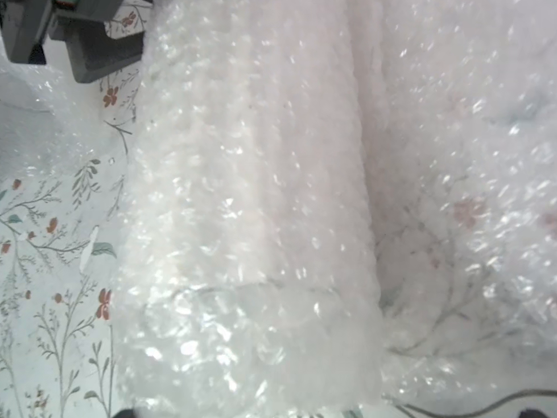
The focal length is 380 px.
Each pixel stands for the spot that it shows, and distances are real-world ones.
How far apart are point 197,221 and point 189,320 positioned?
27 mm

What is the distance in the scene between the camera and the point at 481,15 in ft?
0.59

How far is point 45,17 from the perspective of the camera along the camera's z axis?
0.17 metres

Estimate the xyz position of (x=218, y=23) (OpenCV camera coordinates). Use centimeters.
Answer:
(-2.1, -6.4, 14.7)

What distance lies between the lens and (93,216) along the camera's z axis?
29.7 centimetres

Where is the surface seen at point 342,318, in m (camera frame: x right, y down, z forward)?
(0.020, 0.031, 0.116)

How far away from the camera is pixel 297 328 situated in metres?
0.11

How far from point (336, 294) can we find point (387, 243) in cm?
6.4

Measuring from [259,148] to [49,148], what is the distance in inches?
10.98

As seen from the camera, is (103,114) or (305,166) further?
(103,114)

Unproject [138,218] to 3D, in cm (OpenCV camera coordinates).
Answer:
(-4.3, 0.3, 12.8)

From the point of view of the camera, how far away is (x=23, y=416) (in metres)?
0.27

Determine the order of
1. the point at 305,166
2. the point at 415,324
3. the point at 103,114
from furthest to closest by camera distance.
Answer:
the point at 103,114 > the point at 415,324 > the point at 305,166

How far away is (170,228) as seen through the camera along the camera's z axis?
119mm

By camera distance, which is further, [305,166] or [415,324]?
[415,324]

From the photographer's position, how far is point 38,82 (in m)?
0.28

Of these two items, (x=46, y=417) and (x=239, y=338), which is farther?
(x=46, y=417)

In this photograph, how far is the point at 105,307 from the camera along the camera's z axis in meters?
0.26

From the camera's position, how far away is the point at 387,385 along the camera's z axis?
151mm

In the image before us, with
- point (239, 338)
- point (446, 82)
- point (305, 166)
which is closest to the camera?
point (239, 338)

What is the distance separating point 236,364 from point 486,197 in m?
0.12

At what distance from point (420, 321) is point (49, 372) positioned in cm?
24.1

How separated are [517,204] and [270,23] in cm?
11.9
